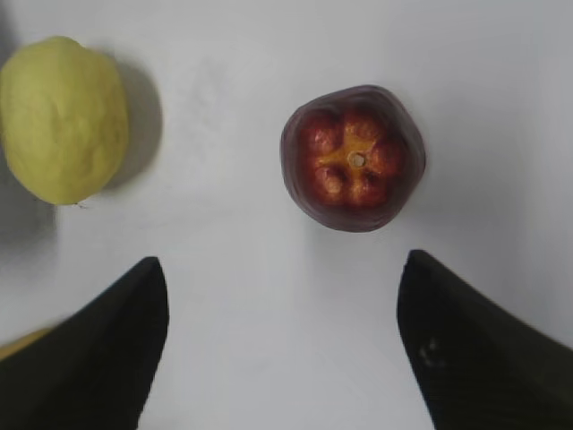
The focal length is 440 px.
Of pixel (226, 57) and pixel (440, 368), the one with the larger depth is pixel (226, 57).
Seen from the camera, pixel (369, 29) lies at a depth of 244mm.
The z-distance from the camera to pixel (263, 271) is 269mm.
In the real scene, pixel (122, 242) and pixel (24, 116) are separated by 96mm, point to point.
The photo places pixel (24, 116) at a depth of 201mm.
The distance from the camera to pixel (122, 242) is 270mm.
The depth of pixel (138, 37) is 250mm.
